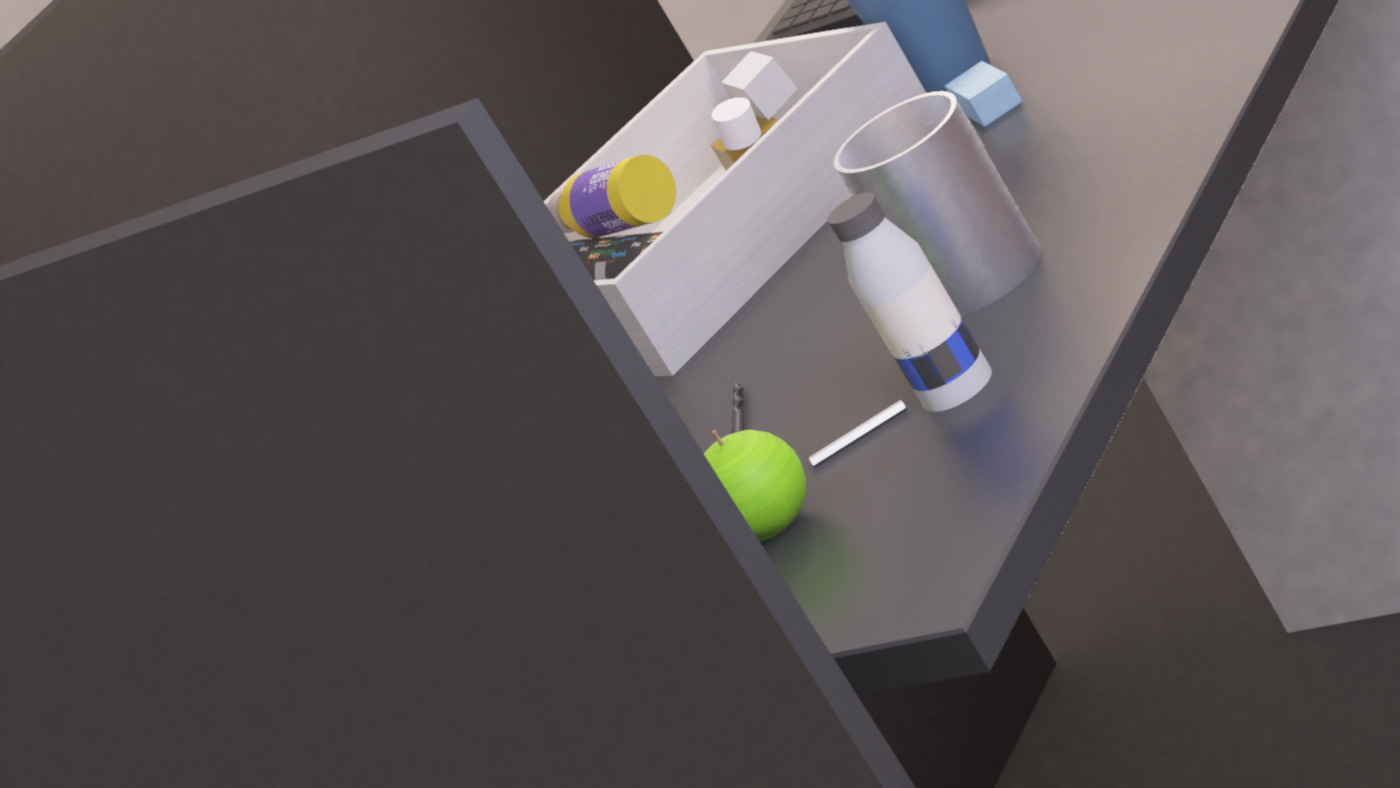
Input: Is the mug @ 943,196 out past 4 m from the camera? Write 1 for yes and 0 for no.
Output: 0
Input: Is the cap @ 736,123 out past 1 m from the camera? Write 1 for yes and 0 for no.
Output: 1
Input: Is the spot at pixel 717,459 out past 0.9 m from the camera? Write 1 for yes and 0 for no.
Output: 1
Input: Is the spot at pixel 870,2 out past 4 m from the camera? Write 1 for yes and 0 for no.
Output: 0
